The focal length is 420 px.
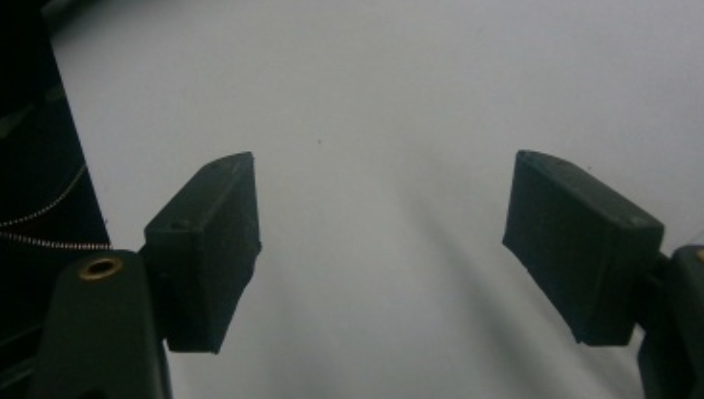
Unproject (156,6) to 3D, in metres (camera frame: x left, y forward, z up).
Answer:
(0.134, 0.281, 0.132)

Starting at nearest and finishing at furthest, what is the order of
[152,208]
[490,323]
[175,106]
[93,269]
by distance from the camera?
[93,269] → [490,323] → [152,208] → [175,106]

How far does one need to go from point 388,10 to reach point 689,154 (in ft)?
0.487

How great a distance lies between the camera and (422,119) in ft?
0.602

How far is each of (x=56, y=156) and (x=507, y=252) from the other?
29.5 cm

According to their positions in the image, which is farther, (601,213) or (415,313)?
(415,313)

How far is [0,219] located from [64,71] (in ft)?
0.345

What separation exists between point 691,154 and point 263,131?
0.579ft

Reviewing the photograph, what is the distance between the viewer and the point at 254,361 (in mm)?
162

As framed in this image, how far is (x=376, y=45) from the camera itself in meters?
0.209

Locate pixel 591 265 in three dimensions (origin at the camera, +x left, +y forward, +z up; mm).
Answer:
(-44, 76, -12)

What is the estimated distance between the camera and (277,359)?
0.525 ft

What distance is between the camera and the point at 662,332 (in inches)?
2.63

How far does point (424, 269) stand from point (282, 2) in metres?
0.180

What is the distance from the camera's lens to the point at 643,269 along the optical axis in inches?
2.84

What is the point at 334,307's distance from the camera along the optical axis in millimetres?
161

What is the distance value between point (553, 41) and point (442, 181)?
0.082 meters

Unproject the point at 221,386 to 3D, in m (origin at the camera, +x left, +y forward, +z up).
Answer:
(0.050, 0.162, -0.072)

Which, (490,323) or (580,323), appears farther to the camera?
(490,323)

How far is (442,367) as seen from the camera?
142 millimetres

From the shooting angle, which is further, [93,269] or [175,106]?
[175,106]

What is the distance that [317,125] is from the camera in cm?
19.9

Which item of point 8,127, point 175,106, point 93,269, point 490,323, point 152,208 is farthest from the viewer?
point 8,127
